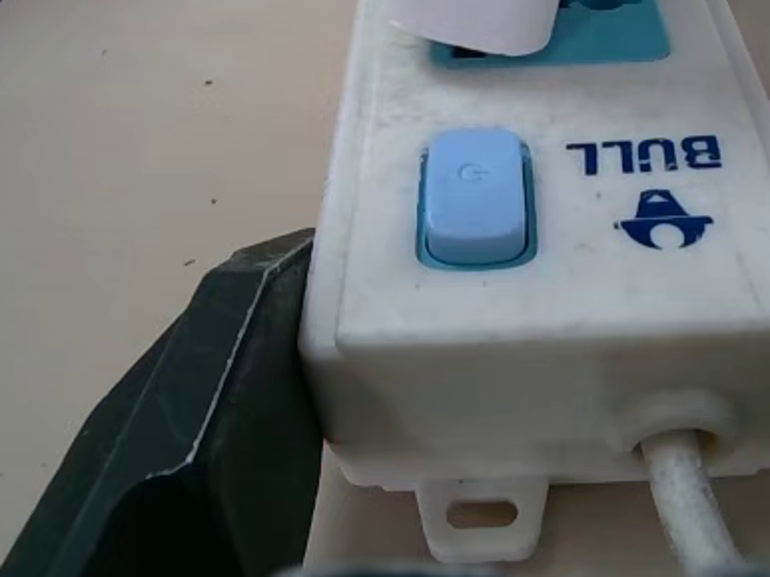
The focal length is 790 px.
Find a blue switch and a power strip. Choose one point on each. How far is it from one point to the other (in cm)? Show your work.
Blue switch: at (473, 210), depth: about 8.3 cm
Power strip: at (673, 294), depth: about 7.9 cm
Difference across the image: about 2.2 cm
Depth difference = 8.3 - 7.9 = 0.4 cm
Straight-line distance = sqrt(difference across the image^2 + depth difference^2) = sqrt(2.2^2 + 0.4^2) = 2.2 cm
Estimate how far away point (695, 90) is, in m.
0.100
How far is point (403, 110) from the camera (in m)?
0.099
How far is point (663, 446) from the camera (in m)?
0.083
